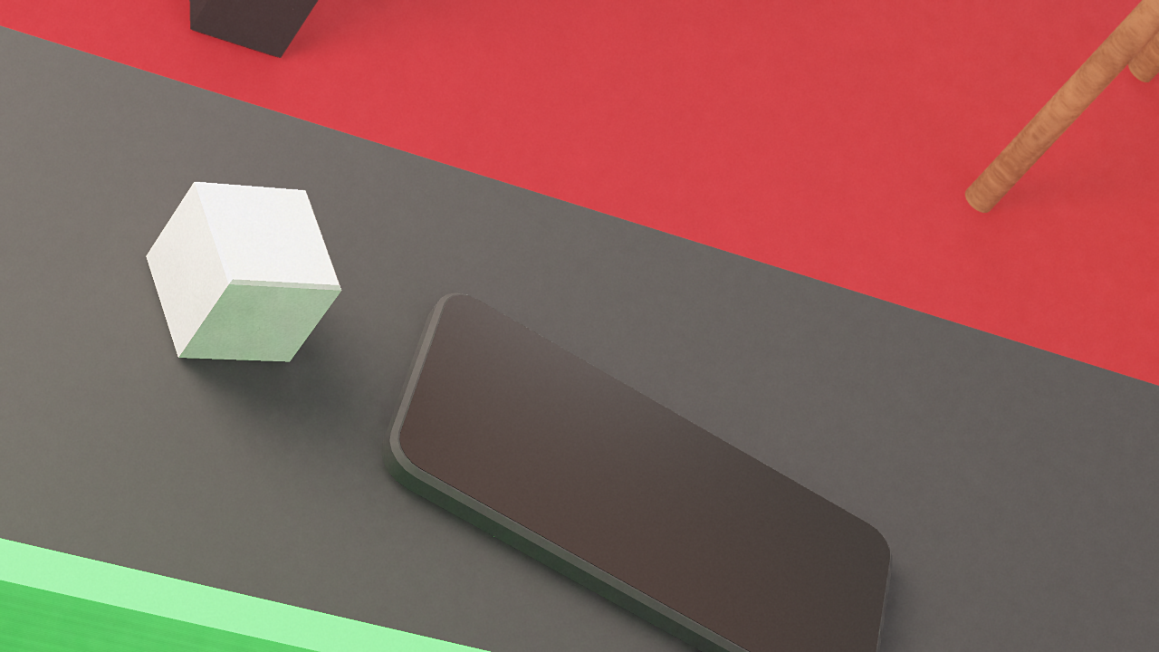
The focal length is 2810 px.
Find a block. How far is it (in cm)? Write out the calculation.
Position in the image: (242, 273)
Endpoints: (151, 268), (335, 275)
Span in the image = √((335 − 151)² + (275 − 268)²) = 184 px
Real span ≈ 5.0 cm
Depth = focal length × real span / span in the image = 2810 × 5.0 / 184 = 76.4 cm
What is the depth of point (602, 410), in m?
0.773
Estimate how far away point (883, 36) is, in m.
2.582
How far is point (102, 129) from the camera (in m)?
0.753
